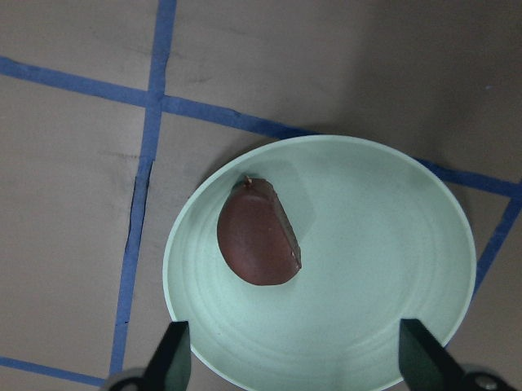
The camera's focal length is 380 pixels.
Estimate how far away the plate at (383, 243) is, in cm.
23.8
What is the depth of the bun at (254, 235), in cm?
22.7
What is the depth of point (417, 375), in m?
0.130
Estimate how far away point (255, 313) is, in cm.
27.9
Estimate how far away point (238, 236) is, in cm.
21.7
